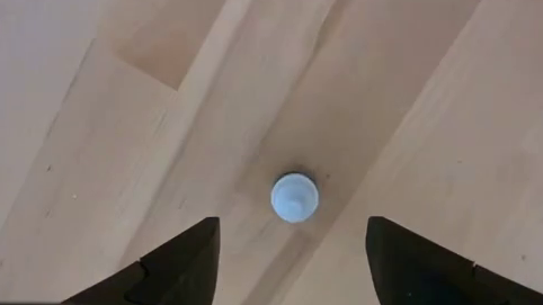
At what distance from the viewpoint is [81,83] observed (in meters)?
0.169

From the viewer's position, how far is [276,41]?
0.162 m

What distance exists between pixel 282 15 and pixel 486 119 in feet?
0.323

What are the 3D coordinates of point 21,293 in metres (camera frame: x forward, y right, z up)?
(0.177, -0.128, -0.072)

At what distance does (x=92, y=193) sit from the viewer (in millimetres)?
172

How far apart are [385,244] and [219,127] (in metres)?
0.098

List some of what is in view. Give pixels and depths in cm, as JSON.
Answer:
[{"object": "white cap", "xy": [294, 196], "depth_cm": 14.8}]

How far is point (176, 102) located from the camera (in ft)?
0.547

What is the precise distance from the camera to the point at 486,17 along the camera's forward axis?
0.512 feet

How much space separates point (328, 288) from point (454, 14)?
132 mm

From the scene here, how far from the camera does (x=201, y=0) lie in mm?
164

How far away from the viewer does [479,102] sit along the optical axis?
158 mm

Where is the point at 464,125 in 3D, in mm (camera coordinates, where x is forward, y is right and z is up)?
(159, 83, 11)

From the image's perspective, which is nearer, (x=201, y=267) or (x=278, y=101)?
(x=201, y=267)

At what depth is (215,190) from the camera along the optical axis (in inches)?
6.61

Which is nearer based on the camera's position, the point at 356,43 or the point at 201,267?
the point at 201,267

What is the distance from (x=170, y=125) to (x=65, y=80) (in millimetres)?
54
